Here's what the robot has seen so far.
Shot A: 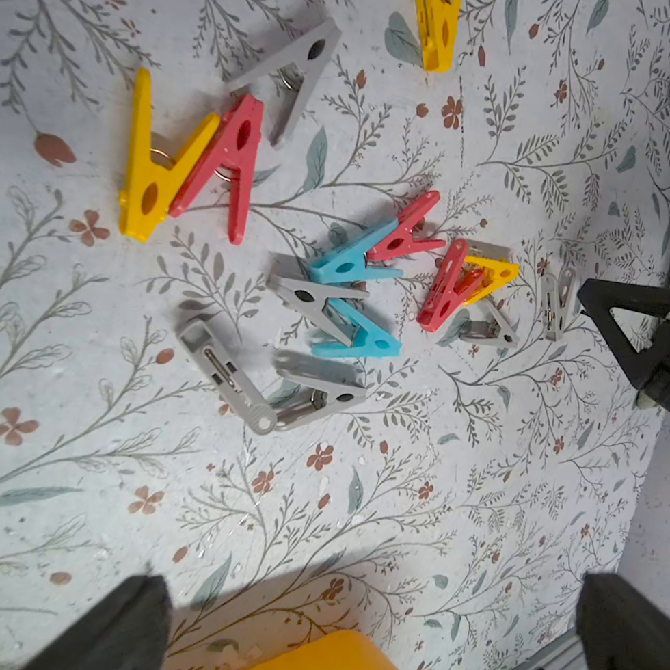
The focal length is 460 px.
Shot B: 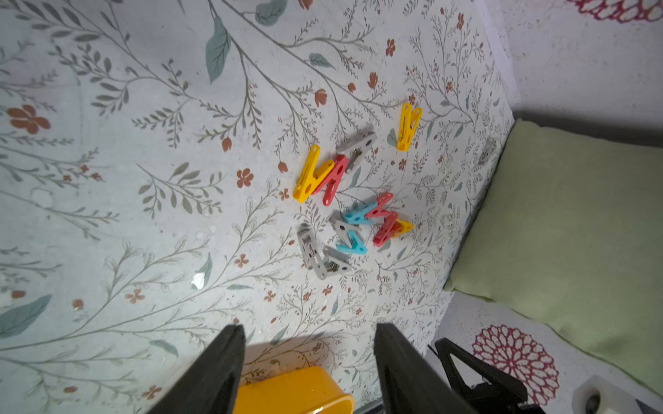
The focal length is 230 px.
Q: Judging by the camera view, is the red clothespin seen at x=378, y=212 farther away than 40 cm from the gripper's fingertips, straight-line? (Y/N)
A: N
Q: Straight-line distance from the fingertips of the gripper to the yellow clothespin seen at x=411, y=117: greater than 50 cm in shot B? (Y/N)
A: N
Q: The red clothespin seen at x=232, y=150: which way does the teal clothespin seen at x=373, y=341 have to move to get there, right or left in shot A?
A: left
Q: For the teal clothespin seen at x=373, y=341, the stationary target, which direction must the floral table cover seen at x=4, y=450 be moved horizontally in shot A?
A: right
